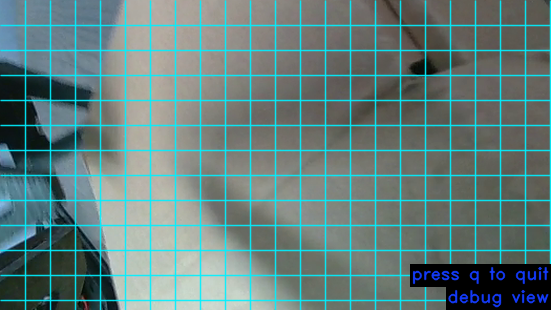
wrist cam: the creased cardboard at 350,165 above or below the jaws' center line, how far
Up by 1.2 inches.
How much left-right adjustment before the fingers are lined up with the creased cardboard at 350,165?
Right by 0.5 inches.
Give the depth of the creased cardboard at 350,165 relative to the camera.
2.8 inches.
